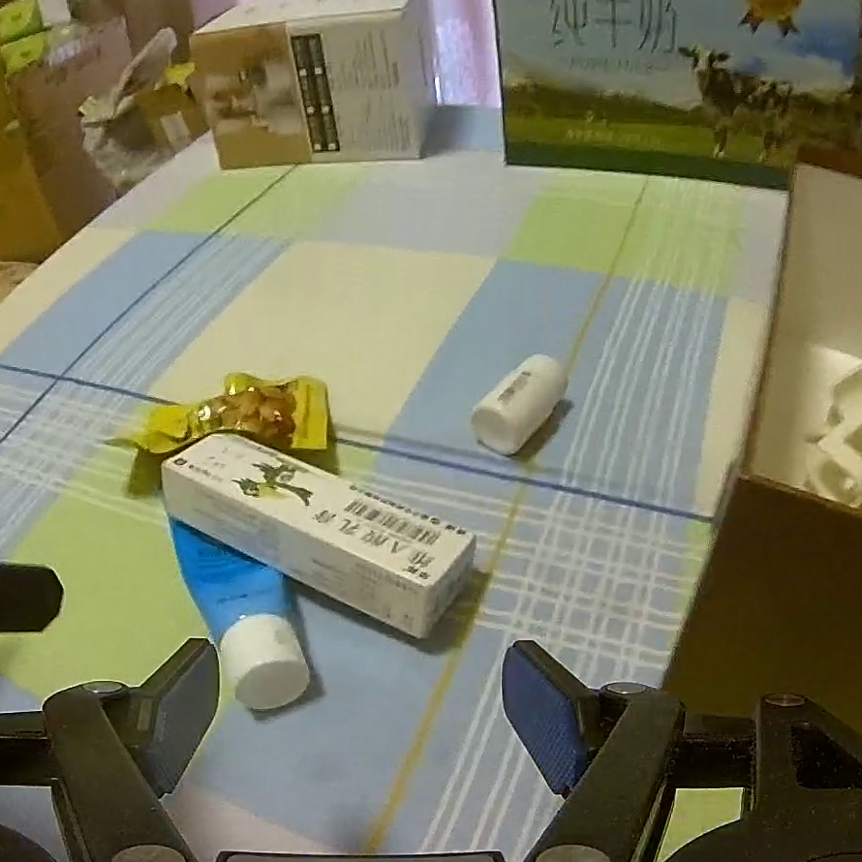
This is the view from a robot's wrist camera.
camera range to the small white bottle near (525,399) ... 31.5 cm
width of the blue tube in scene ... 3.3 cm
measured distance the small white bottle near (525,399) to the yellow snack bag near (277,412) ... 11.5 cm
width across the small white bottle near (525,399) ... 2.7 cm
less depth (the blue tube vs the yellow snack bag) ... the blue tube
